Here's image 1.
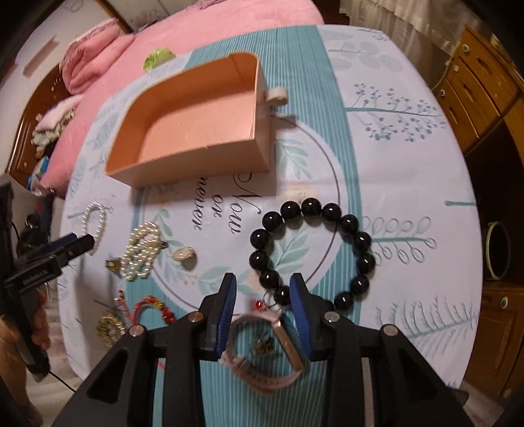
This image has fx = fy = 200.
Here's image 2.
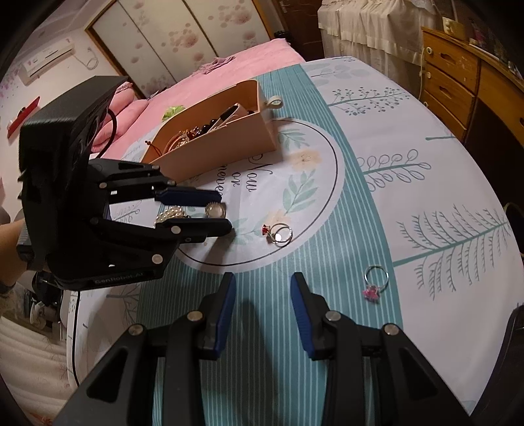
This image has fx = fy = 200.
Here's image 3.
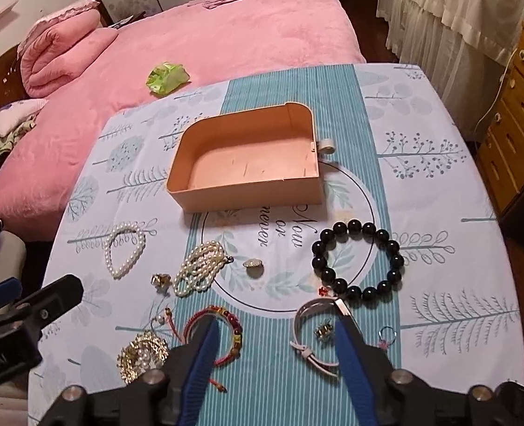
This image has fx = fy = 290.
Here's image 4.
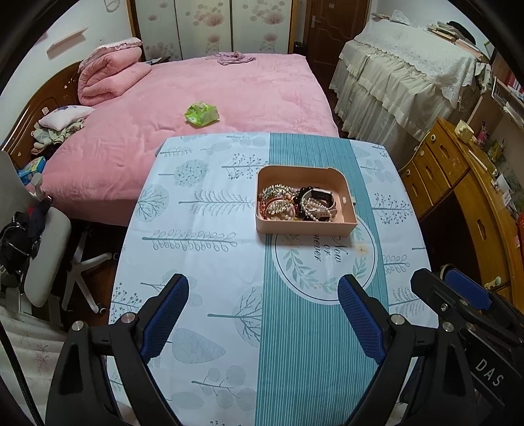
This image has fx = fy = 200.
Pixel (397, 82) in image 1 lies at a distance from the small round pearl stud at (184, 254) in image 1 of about 30 centimetres.
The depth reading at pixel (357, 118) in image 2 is 18 centimetres.
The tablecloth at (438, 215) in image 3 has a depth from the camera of 27 centimetres.
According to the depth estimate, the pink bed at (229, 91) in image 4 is 91 centimetres from the camera.
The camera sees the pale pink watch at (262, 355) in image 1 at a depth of 14 centimetres.
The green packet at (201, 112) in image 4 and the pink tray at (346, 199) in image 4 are 65 centimetres apart.
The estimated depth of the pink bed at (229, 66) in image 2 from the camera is 107 centimetres.
